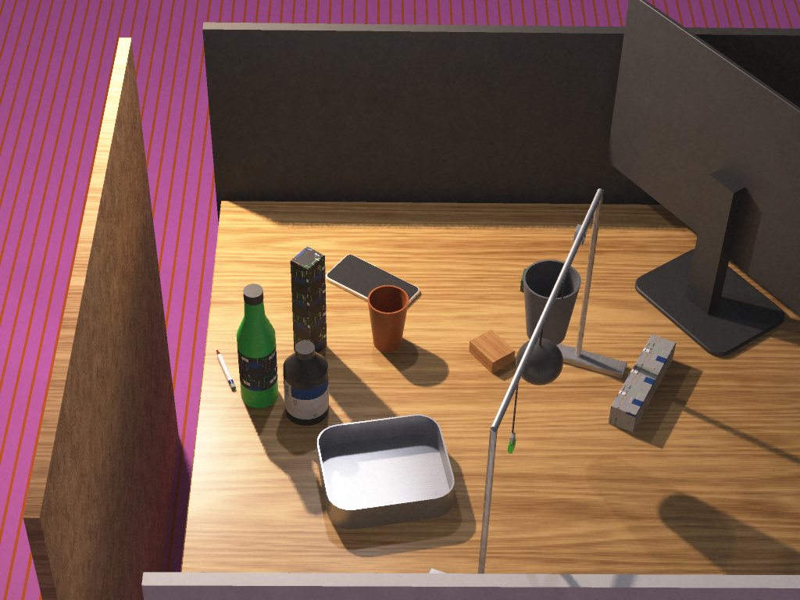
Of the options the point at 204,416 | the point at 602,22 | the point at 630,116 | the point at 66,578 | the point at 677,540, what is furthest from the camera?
the point at 602,22

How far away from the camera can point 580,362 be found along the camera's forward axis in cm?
263.6

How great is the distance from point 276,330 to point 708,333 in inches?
28.39

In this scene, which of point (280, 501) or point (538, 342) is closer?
point (538, 342)

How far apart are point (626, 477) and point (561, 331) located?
267 millimetres

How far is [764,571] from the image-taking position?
2357 mm

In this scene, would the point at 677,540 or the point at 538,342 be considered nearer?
the point at 538,342

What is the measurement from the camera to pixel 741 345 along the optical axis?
105.33 inches

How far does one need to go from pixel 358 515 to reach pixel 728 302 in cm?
78.5

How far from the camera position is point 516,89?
2771mm

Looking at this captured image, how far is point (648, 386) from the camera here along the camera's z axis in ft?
8.401

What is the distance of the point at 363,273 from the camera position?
2782 millimetres

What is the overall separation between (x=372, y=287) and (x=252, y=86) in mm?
400

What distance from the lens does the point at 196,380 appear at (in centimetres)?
350.0

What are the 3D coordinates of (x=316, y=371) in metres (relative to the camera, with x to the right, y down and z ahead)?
(-0.128, 0.110, 2.477)

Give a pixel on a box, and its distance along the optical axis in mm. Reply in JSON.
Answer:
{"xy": [308, 298], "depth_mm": 2544}

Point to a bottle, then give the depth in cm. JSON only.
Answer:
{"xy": [257, 351], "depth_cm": 247.7}

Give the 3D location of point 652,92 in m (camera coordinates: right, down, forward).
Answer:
(0.414, -0.340, 2.643)

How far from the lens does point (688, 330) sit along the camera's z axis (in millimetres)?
2694
